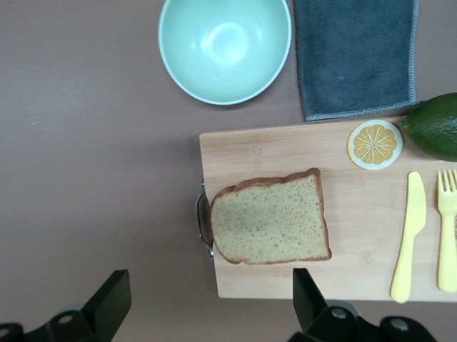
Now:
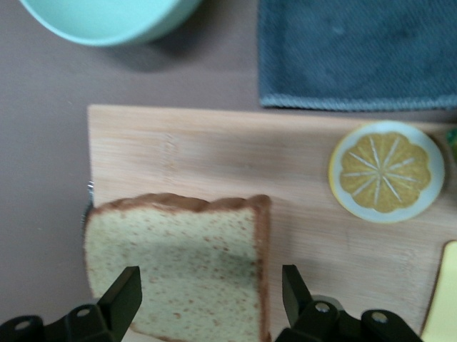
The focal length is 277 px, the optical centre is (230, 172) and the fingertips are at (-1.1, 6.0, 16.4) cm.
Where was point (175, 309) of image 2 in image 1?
[274, 242]
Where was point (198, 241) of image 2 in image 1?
[285, 199]
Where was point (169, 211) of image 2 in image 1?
[266, 186]
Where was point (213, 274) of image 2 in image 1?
[296, 215]
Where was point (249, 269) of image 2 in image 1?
[315, 207]
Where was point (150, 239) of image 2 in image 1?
[255, 204]
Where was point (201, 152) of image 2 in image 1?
[276, 150]
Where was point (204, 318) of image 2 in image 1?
[292, 243]
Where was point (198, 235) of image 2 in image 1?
[285, 195]
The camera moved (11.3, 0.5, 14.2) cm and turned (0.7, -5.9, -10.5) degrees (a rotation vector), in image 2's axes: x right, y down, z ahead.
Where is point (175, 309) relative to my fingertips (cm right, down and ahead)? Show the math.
Same point in image 1: (274, 242)
Lens distortion: small
Without the rotation = (274, 242) rotated by (-0.7, 5.9, 10.5) degrees = (290, 257)
Shift in x = 290 - 175 = 115 px
Pixels from centre = 290 - 230 = 60 px
Depth = (focal length * move right - pixels from centre * move ahead) / shift = (277 * 11.3 - 60 * 14.2) / 115 = (3130.1 - 852) / 115 = 2278.1 / 115 = 19.8 cm
Right of the camera = (x - centre x) * depth / focal length = (175 - 230) * 19.8 / 277 = -3.9 cm
Down from the camera = (y - centre y) * depth / focal length = (309 - 172) * 19.8 / 277 = 9.8 cm
Offset = (right, down, depth) - fingertips = (-3.9, 9.8, 19.8) - (-1.1, 6.0, 16.4) = (-2.8, 3.8, 3.4) cm
Between the fingers? no
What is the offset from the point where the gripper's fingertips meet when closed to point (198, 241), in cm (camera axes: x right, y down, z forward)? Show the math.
Same point in image 1: (285, 199)
Lens distortion: small
Without the rotation = (285, 199) rotated by (-0.7, 5.9, 10.5) degrees = (309, 216)
Shift in x = 309 - 198 = 111 px
Pixels from centre = 309 - 230 = 79 px
Depth = (focal length * move right - pixels from centre * move ahead) / shift = (277 * 11.3 - 79 * 14.2) / 111 = (3130.1 - 1121.8) / 111 = 2008.3 / 111 = 18.1 cm
Right of the camera = (x - centre x) * depth / focal length = (198 - 230) * 18.1 / 277 = -2.1 cm
Down from the camera = (y - centre y) * depth / focal length = (241 - 172) * 18.1 / 277 = 4.5 cm
Offset = (right, down, depth) - fingertips = (-2.1, 4.5, 18.1) - (-1.1, 6.0, 16.4) = (-1.0, -1.5, 1.7) cm
Between the fingers? no
